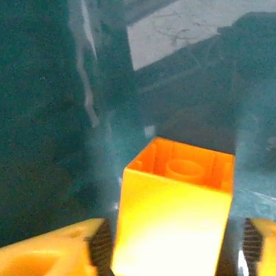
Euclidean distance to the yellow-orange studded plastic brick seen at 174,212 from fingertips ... 0.4 in.
